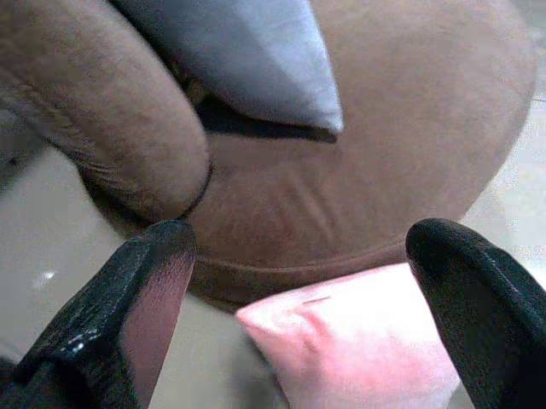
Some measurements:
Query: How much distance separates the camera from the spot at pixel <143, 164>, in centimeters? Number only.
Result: 31.5
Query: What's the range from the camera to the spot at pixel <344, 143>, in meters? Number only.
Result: 0.423
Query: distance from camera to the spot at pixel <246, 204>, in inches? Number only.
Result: 16.4
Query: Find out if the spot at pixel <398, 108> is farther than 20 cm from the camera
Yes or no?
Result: Yes
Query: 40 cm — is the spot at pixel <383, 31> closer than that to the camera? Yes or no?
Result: No
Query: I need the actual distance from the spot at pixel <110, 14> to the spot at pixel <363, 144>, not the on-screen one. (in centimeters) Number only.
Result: 29.2
